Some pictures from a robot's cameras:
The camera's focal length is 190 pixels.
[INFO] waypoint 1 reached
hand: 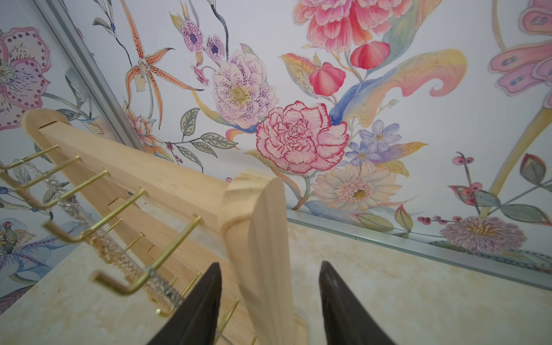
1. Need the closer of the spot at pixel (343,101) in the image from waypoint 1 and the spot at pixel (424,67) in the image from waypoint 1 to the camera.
The spot at pixel (424,67) in the image from waypoint 1
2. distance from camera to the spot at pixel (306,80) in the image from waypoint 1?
~0.264 m
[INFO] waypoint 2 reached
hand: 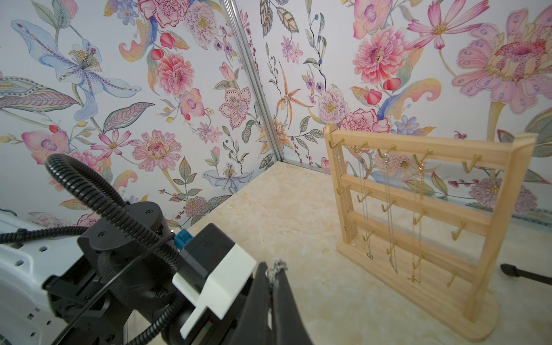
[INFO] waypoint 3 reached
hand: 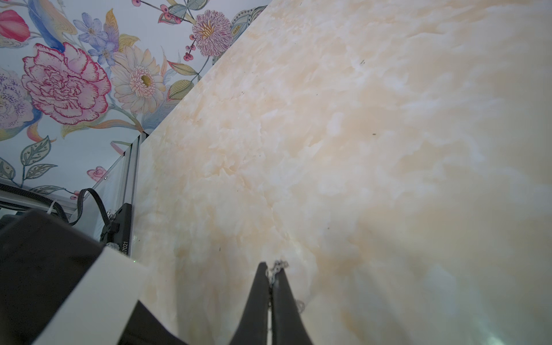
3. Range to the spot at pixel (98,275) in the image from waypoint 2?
~0.157 m
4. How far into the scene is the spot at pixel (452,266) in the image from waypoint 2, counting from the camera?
~0.284 m
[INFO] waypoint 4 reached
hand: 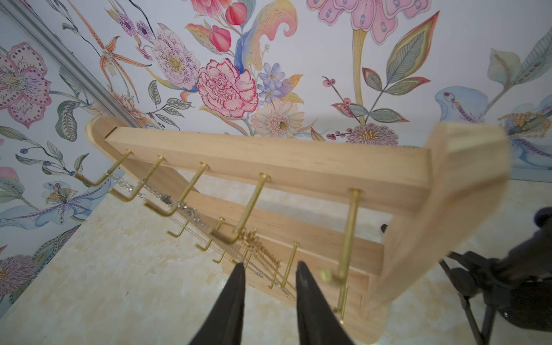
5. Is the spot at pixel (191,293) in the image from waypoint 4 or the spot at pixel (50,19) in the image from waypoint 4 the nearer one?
The spot at pixel (191,293) in the image from waypoint 4
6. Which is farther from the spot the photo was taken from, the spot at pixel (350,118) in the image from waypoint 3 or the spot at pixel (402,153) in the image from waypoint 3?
The spot at pixel (350,118) in the image from waypoint 3
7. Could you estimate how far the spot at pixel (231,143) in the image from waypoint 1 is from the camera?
~0.388 m
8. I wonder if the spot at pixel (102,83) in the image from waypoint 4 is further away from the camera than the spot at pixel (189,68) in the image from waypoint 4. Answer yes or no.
Yes
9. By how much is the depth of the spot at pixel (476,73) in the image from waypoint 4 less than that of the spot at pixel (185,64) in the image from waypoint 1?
0.083 m
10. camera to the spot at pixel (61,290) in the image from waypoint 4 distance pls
~0.425 m
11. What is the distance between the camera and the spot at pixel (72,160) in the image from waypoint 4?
~0.555 m
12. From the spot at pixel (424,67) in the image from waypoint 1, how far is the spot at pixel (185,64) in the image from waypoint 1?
~0.336 m
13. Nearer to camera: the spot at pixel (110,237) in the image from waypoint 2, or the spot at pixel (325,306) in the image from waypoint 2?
The spot at pixel (110,237) in the image from waypoint 2
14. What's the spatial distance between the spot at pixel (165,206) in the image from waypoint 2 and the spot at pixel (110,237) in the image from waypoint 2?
~0.637 m
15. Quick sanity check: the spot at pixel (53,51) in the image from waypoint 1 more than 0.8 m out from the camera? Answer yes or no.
No
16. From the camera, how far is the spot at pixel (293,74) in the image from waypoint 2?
~0.684 m
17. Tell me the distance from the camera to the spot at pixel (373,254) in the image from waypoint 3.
~0.122 m
